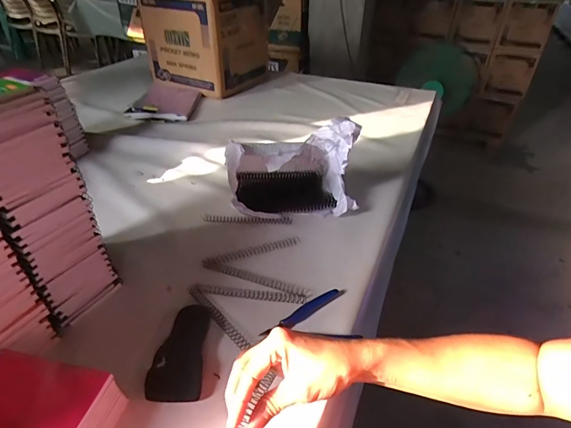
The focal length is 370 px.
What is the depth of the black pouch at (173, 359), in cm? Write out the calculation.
Opposite edges: (186, 306), (173, 402)
True size ≈ 11.8 cm
Size in the image = √((186 - 173)² + (402 - 306)²) = 97 px
Distance = focal length · true size / size in the image = 370 · 11.8 / 97 = 45.0 cm
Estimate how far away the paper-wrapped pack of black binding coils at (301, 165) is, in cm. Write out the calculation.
Opposite edges: (225, 162), (347, 162)
True size ≈ 22.0 cm
Size in the image = 347 - 225 = 122 px
Distance = focal length · true size / size in the image = 370 · 22.0 / 122 = 66.7 cm
